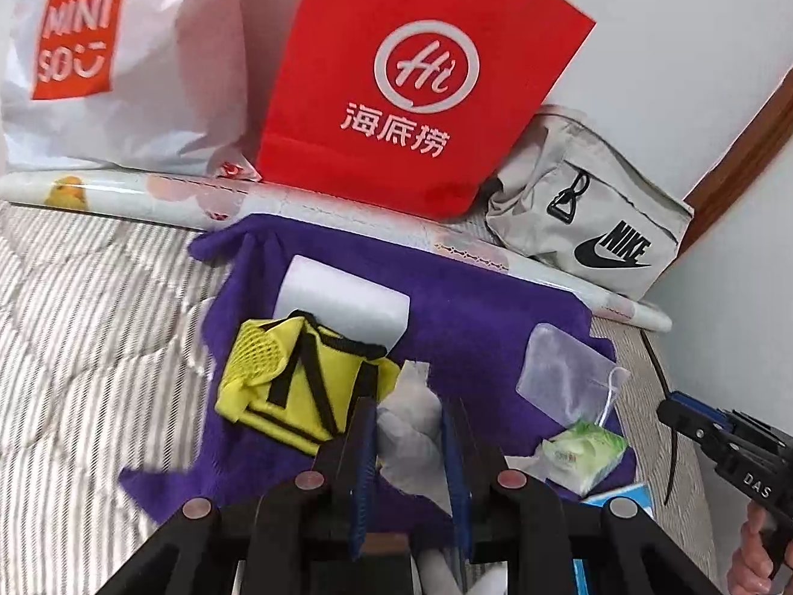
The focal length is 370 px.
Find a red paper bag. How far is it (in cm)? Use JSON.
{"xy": [425, 50], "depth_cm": 23.5}
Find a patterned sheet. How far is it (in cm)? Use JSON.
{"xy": [90, 302], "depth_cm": 18.8}
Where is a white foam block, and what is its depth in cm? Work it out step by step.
Pixel: (365, 311)
Edge pixels: (281, 285), (408, 321)
Size in pixels = sqrt((408 - 281)^2 + (321 - 285)^2) = 132 px
Real size: about 8.0 cm
Distance = focal length * real size / size in pixels = 370 * 8.0 / 132 = 22.4 cm
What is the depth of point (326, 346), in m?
0.214
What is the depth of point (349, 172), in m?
0.326
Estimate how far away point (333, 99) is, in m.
0.265
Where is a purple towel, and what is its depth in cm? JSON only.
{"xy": [472, 316], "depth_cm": 33.4}
